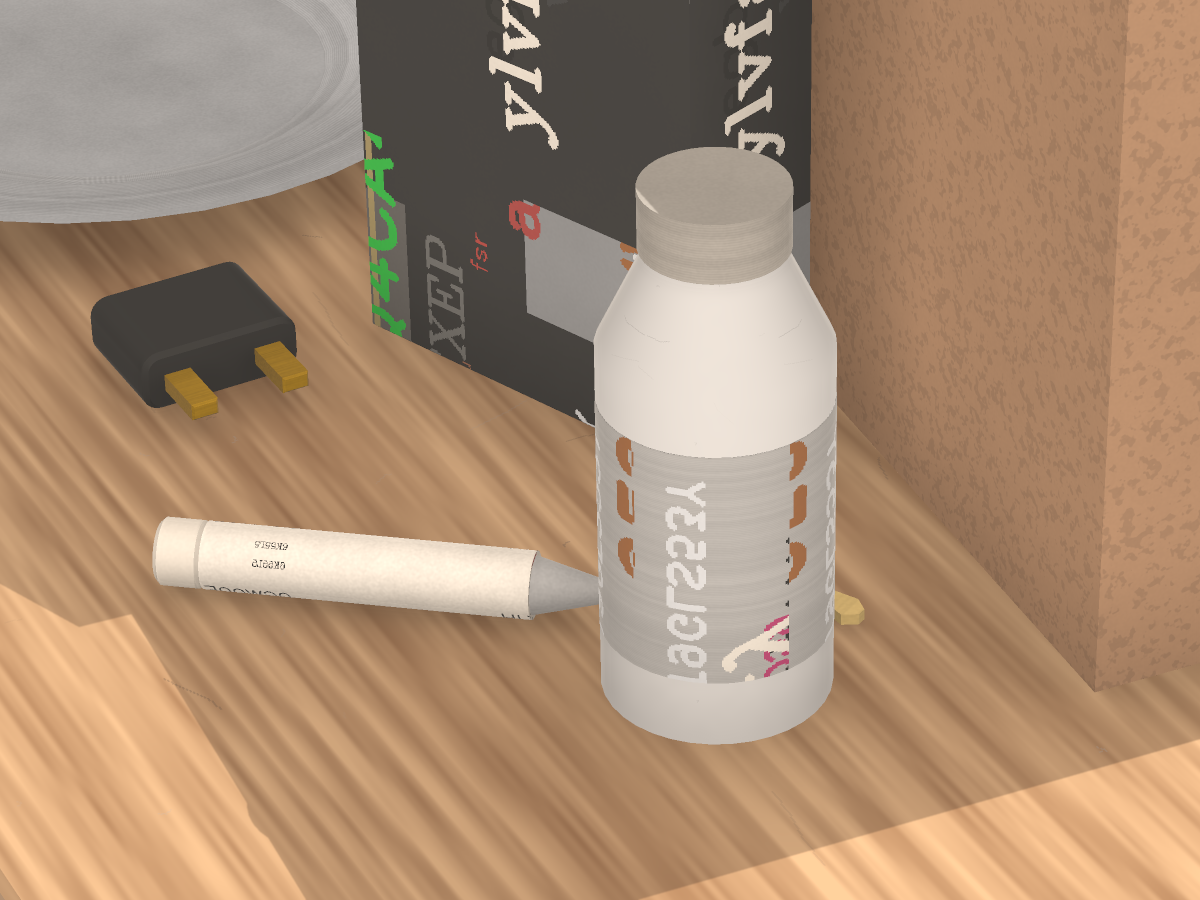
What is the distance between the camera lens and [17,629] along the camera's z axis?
3.159 feet

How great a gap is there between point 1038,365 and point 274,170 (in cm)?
24.2

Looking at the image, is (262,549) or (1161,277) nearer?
(1161,277)

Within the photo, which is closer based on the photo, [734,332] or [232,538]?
[734,332]

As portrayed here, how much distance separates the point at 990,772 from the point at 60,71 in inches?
14.11

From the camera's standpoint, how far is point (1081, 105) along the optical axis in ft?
2.889

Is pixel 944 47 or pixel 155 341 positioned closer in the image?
pixel 944 47

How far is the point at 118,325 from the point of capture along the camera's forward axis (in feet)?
3.403

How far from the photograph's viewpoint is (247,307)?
1.041 metres

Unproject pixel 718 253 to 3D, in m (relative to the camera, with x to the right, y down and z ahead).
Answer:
(0.022, -0.037, 0.873)

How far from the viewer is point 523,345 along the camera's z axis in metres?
1.027

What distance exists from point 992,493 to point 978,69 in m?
0.094

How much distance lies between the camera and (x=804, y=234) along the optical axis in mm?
1006

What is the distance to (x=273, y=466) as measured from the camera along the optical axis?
1.013m

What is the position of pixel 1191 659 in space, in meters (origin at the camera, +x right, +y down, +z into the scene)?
(0.120, 0.043, 0.944)

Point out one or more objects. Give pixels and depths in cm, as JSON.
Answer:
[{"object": "charger", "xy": [197, 338], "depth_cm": 103.1}]

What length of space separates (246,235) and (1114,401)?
0.272m

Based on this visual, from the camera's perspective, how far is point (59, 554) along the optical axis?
0.986m
